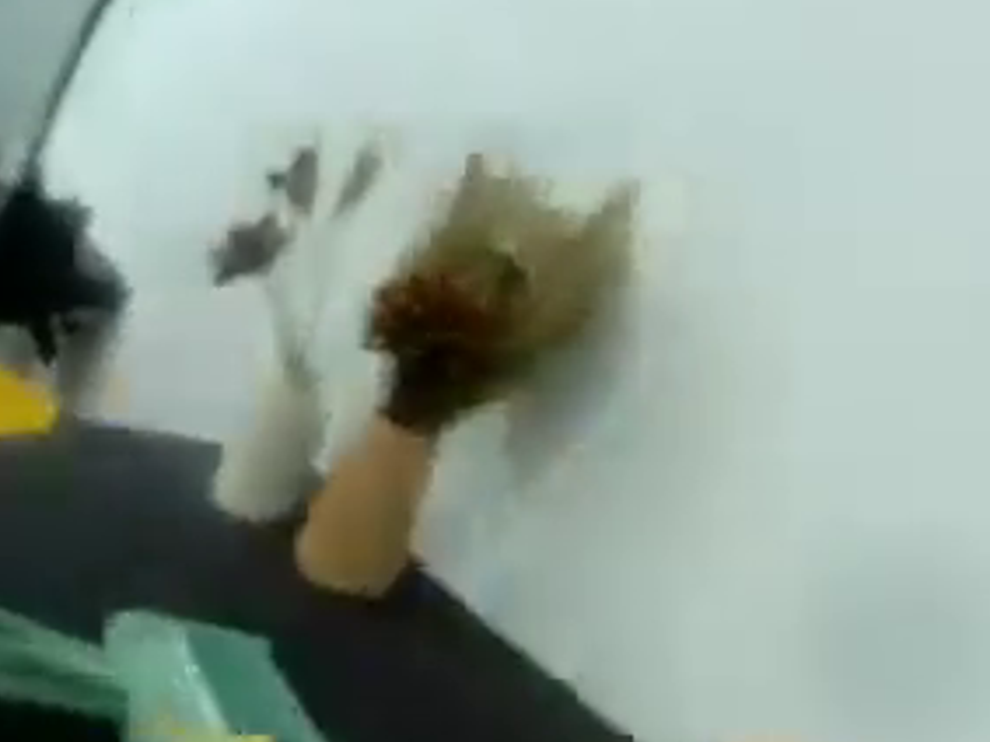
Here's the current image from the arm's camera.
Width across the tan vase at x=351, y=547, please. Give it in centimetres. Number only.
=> 7.5
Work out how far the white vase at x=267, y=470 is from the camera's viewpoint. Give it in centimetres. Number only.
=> 60.0
